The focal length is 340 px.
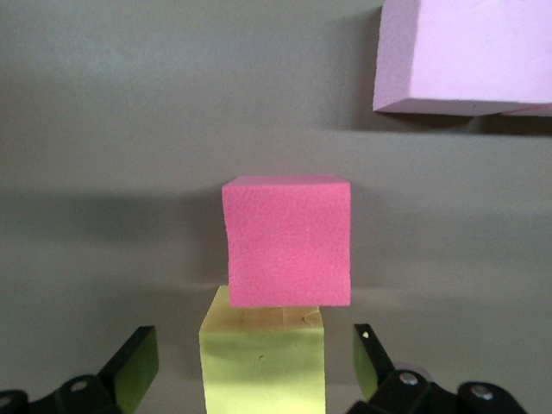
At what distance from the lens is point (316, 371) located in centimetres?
16.5

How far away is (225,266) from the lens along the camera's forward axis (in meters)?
0.219

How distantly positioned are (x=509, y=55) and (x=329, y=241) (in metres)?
0.109

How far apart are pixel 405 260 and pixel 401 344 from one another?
0.060 meters

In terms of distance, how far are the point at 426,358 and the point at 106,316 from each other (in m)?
0.222

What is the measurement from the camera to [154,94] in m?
0.201

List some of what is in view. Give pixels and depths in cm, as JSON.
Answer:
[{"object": "red block", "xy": [286, 242], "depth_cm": 15.4}]

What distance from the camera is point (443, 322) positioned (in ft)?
0.726

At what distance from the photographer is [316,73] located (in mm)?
197

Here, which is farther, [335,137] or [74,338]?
[74,338]

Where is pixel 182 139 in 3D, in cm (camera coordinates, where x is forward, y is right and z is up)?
(20.5, -5.9, 4.3)

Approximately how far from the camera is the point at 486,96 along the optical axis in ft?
0.466

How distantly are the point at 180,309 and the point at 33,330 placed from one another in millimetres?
108

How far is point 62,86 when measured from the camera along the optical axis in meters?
0.203

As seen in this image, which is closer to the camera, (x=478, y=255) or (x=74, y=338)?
(x=478, y=255)

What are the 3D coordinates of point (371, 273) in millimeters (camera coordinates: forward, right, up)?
(217, 61, -43)

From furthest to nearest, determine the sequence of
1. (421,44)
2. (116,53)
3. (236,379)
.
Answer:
1. (116,53)
2. (236,379)
3. (421,44)

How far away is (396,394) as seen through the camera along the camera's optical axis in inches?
3.82
